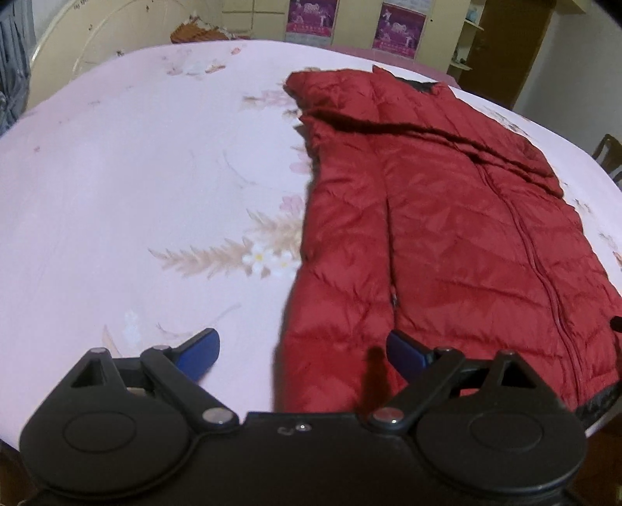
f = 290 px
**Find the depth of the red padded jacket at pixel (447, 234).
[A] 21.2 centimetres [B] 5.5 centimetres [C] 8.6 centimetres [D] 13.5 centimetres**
A

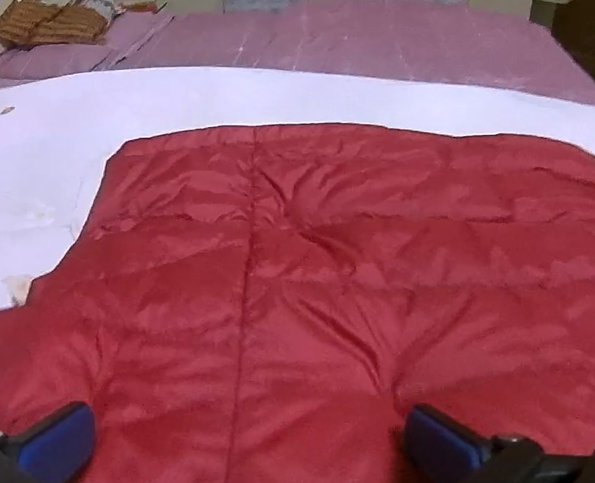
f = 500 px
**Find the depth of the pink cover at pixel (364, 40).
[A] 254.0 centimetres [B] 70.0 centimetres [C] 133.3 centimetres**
C

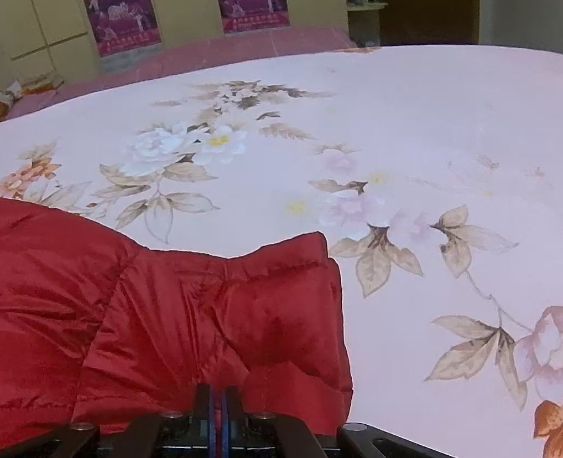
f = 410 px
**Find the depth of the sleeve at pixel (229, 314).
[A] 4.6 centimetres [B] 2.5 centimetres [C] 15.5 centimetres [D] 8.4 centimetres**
C

